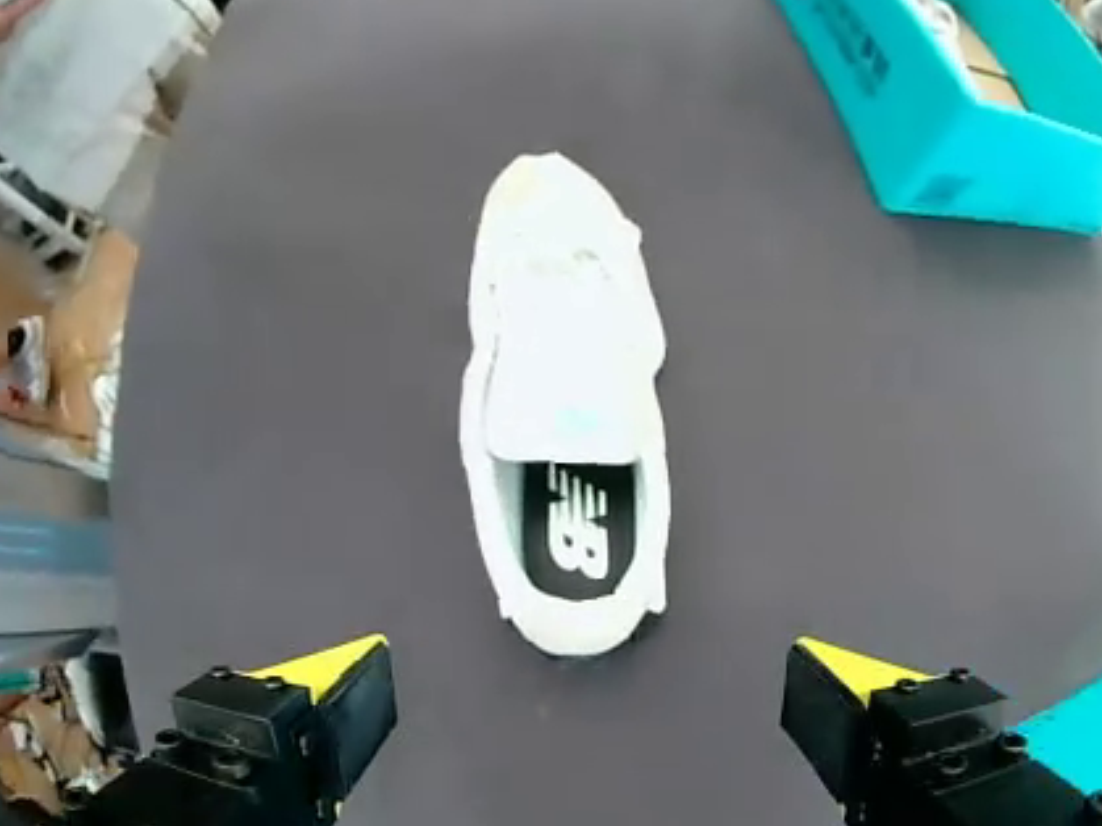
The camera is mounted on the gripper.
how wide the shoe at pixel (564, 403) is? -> 9.1cm
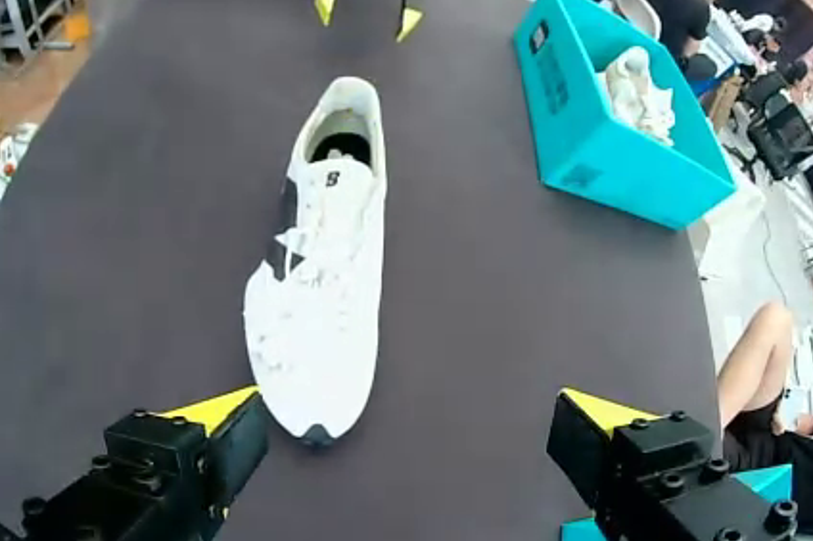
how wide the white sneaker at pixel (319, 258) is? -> 9.0cm
